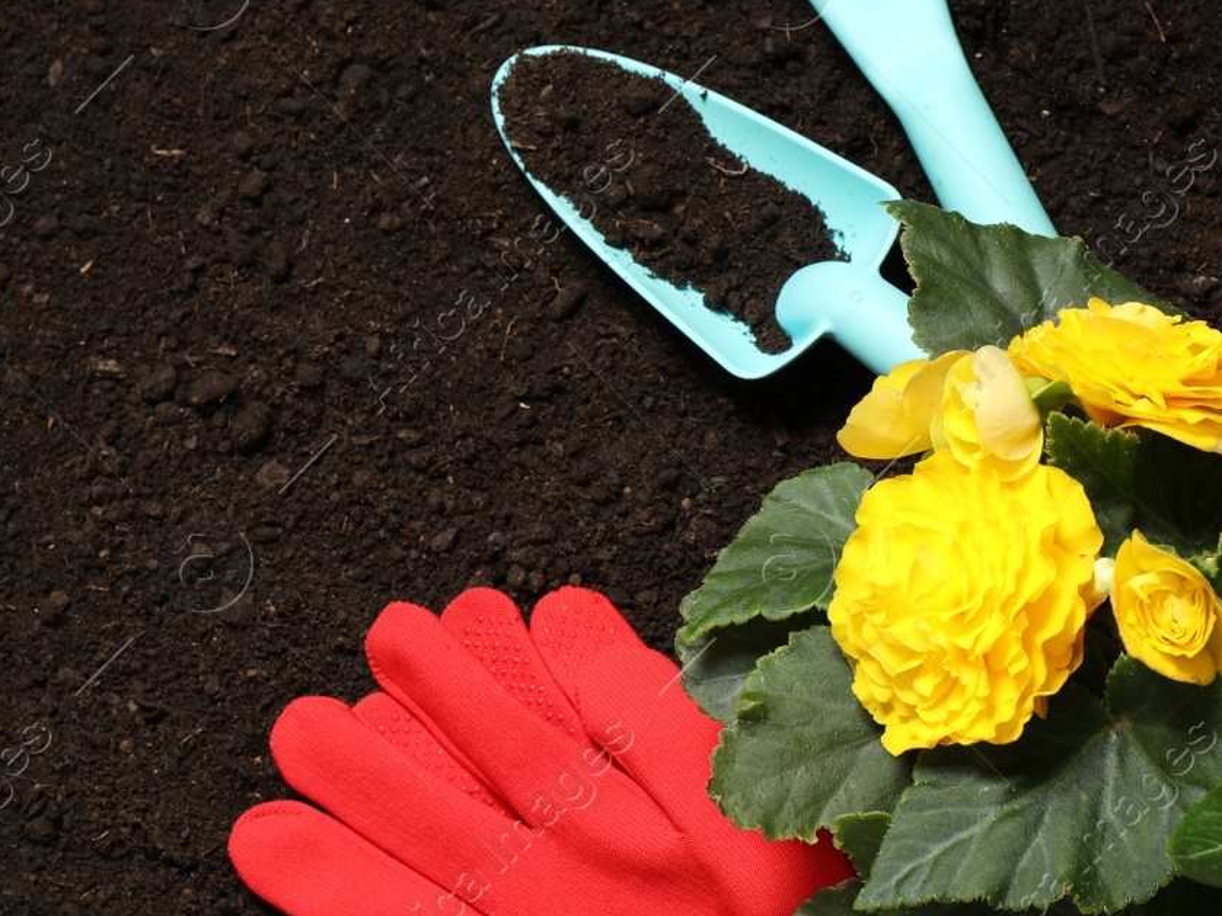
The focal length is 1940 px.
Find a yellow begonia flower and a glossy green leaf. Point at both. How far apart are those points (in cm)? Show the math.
Yellow begonia flower: at (964, 599), depth: about 50.2 cm
Glossy green leaf: at (1066, 797), depth: about 53.7 cm
Difference across the image: about 7.1 cm
Depth difference = 53.7 - 50.2 = 3.5 cm
Total distance = sqrt(difference across the image^2 + depth difference^2) = sqrt(7.1^2 + 3.5^2) = 7.9 cm
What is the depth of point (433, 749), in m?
0.72
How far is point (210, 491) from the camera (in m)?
0.74
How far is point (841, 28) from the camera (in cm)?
72.3
